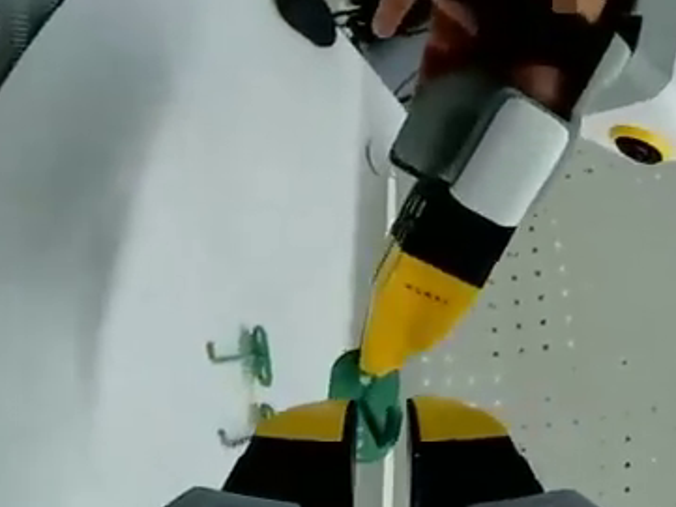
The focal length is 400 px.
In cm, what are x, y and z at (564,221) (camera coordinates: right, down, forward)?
(23.5, -3.0, 36.4)

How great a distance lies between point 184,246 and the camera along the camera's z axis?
25.4 cm

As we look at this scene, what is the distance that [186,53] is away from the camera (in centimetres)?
26.8

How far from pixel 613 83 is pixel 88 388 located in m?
0.273

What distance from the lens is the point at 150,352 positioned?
0.715 ft

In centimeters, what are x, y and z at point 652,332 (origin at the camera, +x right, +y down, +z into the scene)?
(28.4, 8.2, 27.5)

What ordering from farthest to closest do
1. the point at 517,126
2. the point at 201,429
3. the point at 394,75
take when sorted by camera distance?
the point at 394,75, the point at 201,429, the point at 517,126

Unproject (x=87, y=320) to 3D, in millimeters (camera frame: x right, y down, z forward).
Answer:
(-141, 40, 187)

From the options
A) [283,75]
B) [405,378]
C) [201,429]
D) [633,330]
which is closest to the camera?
[201,429]

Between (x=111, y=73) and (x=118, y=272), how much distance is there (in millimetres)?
129

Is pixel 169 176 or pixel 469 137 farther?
pixel 169 176

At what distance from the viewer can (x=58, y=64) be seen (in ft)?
0.587

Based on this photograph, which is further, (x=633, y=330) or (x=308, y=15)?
(x=308, y=15)

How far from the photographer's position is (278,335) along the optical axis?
1.022 feet

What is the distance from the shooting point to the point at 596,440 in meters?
0.277

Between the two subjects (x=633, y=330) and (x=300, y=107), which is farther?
(x=300, y=107)

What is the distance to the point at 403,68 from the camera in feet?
7.006

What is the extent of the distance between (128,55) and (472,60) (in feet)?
0.786

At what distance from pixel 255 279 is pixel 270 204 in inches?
2.64

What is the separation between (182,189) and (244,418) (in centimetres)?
16.7

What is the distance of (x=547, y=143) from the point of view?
0.272ft

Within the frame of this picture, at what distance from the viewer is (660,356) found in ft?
0.867

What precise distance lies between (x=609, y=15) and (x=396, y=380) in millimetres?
142
